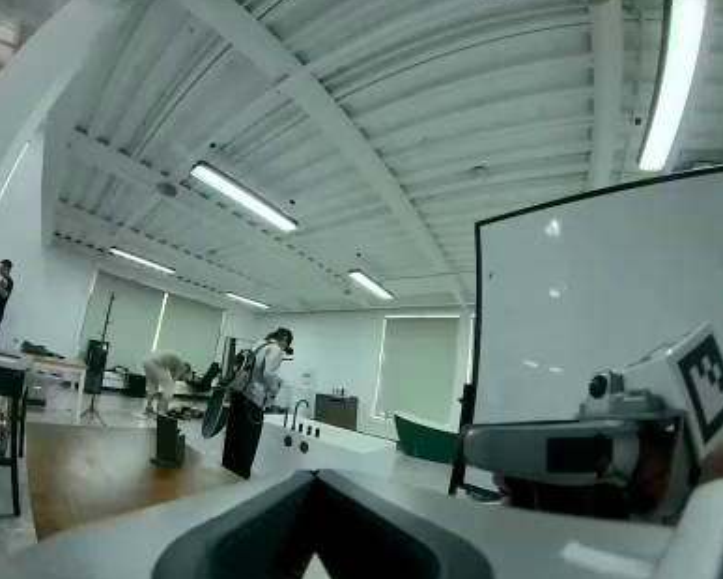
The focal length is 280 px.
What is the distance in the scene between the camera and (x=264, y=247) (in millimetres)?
3542

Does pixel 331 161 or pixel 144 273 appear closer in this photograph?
pixel 331 161

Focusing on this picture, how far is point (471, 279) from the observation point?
4198 millimetres

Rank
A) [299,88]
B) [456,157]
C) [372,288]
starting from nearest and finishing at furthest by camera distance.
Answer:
[299,88], [456,157], [372,288]

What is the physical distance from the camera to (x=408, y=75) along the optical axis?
5.284ft

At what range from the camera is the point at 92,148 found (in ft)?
5.888

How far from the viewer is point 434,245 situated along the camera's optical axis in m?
3.320

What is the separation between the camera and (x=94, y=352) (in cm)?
335.9

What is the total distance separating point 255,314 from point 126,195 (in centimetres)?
317.4

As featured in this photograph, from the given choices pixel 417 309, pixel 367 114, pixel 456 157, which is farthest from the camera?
pixel 417 309

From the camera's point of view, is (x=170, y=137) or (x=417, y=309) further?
(x=417, y=309)

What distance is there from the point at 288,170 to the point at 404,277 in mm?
2503

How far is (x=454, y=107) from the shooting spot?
1.793m

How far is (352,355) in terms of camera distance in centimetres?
503.0

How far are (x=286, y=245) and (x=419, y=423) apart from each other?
11.160 feet

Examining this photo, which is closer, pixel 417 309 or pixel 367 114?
pixel 367 114

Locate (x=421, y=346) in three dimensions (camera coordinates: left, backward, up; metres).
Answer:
(-1.048, -4.865, -0.967)

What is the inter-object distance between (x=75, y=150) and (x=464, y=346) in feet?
18.584

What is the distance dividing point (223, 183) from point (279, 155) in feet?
1.782

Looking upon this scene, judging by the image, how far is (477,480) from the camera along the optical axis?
2.381ft

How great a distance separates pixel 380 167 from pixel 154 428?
2.339m

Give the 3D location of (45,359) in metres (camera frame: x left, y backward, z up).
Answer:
(3.262, -1.766, -0.640)

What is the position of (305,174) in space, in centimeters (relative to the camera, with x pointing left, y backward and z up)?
(48.6, -251.8, 107.2)
